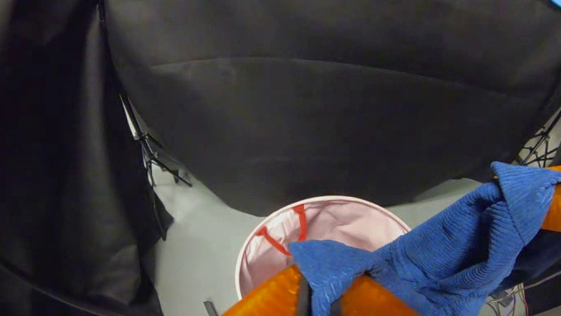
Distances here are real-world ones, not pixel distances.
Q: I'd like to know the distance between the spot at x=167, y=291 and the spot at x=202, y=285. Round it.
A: Approximately 10 cm
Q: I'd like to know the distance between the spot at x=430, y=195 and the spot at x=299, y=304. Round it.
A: Approximately 78 cm
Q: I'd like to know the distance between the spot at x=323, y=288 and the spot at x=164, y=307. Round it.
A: Approximately 63 cm
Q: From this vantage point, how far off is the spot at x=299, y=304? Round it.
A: Approximately 10 cm
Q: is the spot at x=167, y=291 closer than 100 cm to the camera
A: Yes
